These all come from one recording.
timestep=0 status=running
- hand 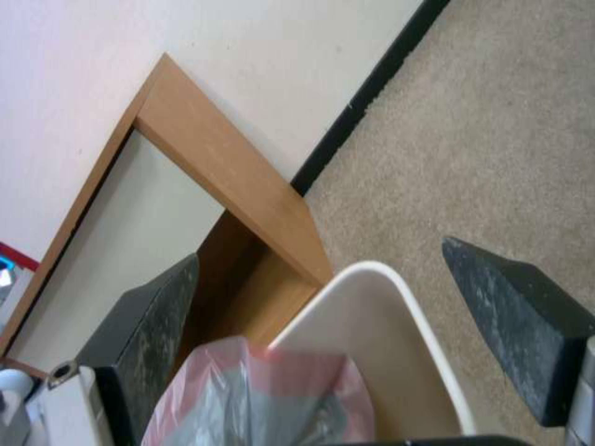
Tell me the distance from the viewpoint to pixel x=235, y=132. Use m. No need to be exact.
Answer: 0.70 meters
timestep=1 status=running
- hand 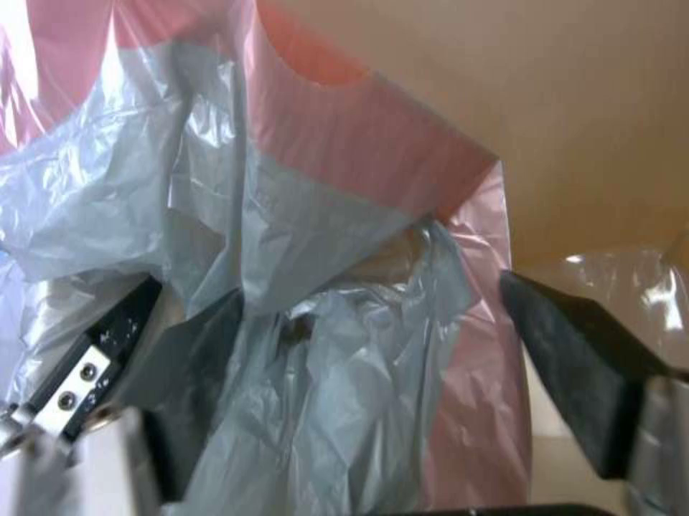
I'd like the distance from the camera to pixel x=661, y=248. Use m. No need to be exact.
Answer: 0.38 meters
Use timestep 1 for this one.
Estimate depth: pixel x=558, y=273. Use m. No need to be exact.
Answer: 0.43 meters
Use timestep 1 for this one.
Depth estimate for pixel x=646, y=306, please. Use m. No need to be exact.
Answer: 0.36 meters
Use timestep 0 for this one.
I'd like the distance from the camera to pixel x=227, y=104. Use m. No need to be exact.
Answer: 0.72 meters
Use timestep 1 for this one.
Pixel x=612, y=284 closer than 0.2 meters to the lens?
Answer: No
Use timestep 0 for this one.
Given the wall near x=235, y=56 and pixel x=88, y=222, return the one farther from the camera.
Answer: The wall near x=235, y=56
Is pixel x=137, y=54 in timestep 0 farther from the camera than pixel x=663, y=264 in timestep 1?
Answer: Yes
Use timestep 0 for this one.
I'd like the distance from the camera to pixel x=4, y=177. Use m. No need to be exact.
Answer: 0.67 meters
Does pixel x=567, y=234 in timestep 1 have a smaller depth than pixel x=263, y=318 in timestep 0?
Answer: Yes
